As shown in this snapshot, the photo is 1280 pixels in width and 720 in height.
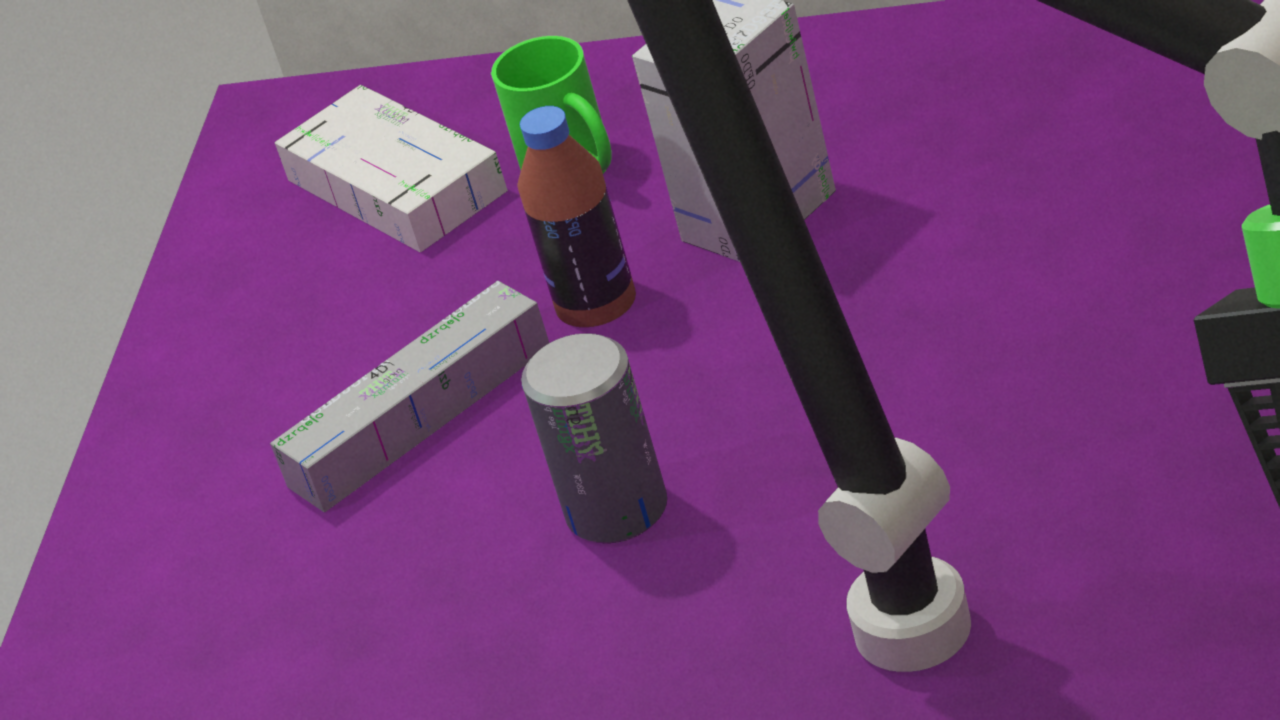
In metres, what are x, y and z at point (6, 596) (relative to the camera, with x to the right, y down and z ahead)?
(-0.641, 0.239, 3.077)

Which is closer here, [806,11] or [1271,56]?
[1271,56]

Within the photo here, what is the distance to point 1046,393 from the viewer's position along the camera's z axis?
1.911m

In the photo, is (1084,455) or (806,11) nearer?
(1084,455)

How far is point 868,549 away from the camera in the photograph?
1696 mm

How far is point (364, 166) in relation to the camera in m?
2.209

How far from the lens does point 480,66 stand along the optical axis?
92.37 inches

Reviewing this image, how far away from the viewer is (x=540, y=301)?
6.888ft

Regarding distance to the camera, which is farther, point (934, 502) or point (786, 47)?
point (786, 47)

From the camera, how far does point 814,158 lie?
209.1cm

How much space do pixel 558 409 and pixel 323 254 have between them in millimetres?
433

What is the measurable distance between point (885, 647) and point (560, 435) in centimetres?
24.3

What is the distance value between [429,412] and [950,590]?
0.421m

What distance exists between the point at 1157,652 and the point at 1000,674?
8.9 cm

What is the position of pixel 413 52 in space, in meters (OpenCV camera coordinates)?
(-0.191, -0.259, 2.560)

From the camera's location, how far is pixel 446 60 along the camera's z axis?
2.364m

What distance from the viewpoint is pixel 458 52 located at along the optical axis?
2.554m
